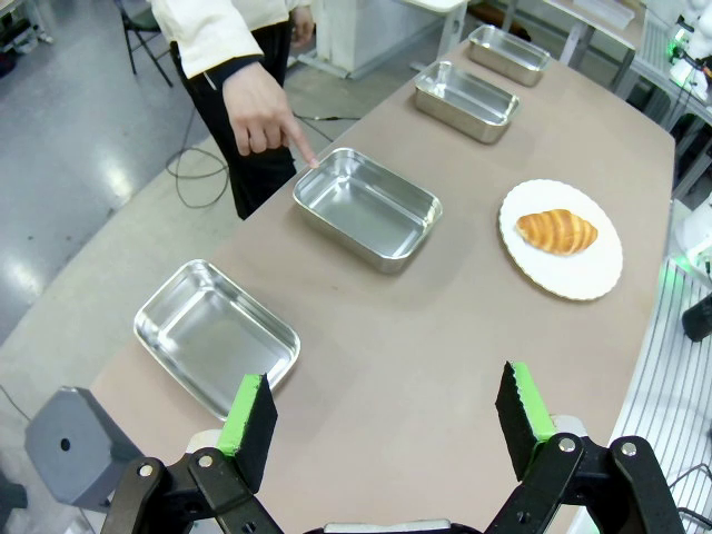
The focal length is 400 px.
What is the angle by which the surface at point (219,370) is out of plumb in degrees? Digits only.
90
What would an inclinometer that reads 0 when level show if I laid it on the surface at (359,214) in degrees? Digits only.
1
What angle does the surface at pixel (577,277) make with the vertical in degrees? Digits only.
80
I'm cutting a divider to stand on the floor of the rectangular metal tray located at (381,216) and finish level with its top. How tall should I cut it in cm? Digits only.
5
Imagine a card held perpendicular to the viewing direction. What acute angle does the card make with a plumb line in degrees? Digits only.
61
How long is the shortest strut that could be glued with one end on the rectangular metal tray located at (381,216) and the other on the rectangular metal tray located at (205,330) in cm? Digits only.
13
